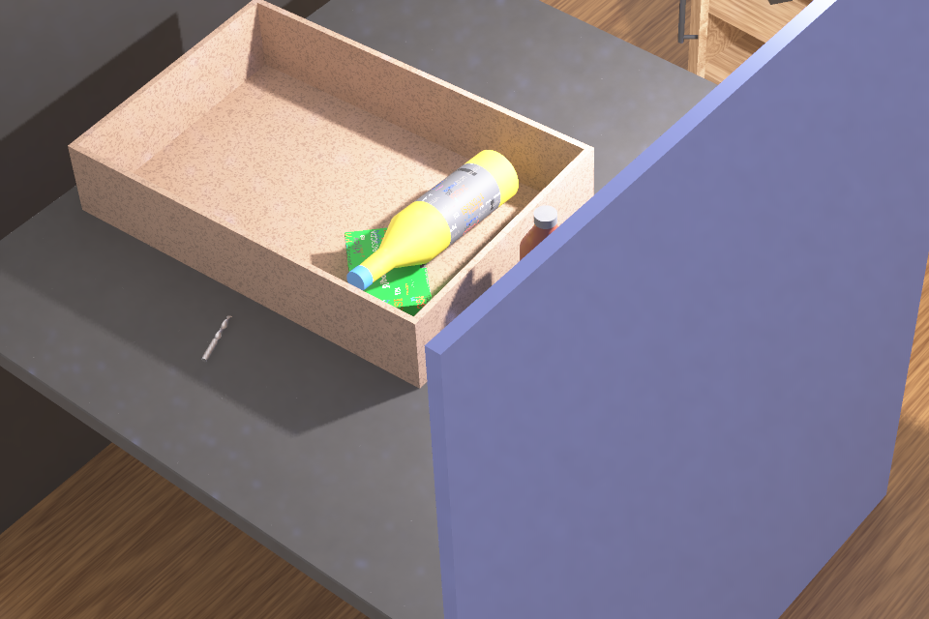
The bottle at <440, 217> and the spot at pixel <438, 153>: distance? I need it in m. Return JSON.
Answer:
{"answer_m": 0.27}
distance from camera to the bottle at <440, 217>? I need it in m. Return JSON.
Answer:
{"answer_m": 2.73}
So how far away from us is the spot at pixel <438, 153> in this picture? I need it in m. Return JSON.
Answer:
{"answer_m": 2.98}
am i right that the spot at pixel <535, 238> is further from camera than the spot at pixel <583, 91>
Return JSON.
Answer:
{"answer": false}
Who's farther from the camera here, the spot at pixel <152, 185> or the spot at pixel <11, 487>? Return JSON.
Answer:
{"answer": "spot at pixel <11, 487>"}
